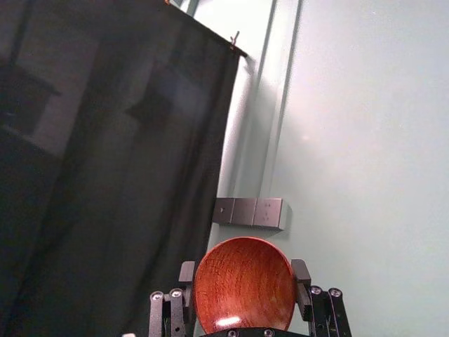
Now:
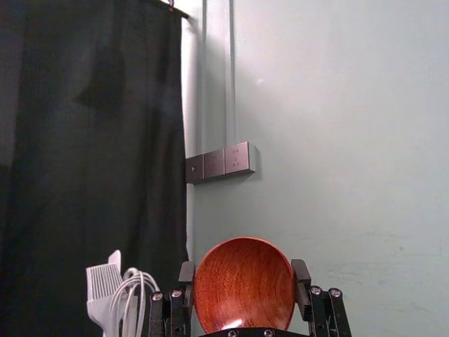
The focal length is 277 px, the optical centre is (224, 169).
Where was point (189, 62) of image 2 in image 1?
[239, 100]
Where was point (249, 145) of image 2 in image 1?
[282, 203]
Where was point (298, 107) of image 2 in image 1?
[341, 176]
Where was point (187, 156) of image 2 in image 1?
[218, 196]
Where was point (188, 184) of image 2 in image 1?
[214, 223]
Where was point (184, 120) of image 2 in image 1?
[222, 157]
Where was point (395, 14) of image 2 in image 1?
out of view
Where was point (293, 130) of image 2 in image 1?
[331, 198]
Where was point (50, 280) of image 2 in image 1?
[65, 295]
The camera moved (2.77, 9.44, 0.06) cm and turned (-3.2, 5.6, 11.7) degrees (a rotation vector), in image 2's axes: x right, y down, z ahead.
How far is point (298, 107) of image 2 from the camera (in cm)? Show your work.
Same point in image 1: (341, 176)
Lens distortion: small
With the camera's turn undone = (341, 176) rotated by (3.2, -5.6, -11.7) degrees = (308, 140)
Disparity in y = 140 - 107 = 33 px
Pixels from centre = 140 - 169 = -29 px
Depth = (focal length * move down - pixels from centre * move ahead) / disparity = (277 * 9.44 - (-29) * 0.06) / 33 = (2614.88 - (-1.74)) / 33 = 2616.62 / 33 = 79.3 cm
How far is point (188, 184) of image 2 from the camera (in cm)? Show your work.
Same point in image 1: (214, 223)
Lens distortion: small
With the camera's turn undone = (214, 223) rotated by (3.2, -5.6, -11.7) degrees = (197, 211)
Disparity in y = 211 - 184 = 27 px
Pixels from centre = 211 - 169 = 42 px
Depth = (focal length * move down - pixels from centre * move ahead) / disparity = (277 * 9.44 - 42 * 0.06) / 27 = (2614.88 - 2.52) / 27 = 2612.36 / 27 = 96.8 cm
